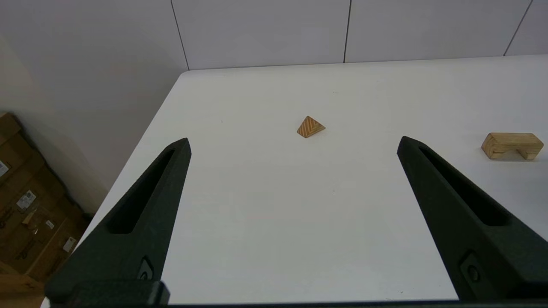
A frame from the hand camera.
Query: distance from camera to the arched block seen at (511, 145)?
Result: Depth: 15.3 inches.
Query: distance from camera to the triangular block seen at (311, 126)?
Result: Depth: 18.5 inches.
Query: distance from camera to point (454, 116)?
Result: Depth: 19.7 inches.
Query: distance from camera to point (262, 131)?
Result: Depth: 19.2 inches.
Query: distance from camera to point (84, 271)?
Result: Depth: 2.3 inches.
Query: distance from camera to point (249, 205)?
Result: Depth: 14.3 inches.
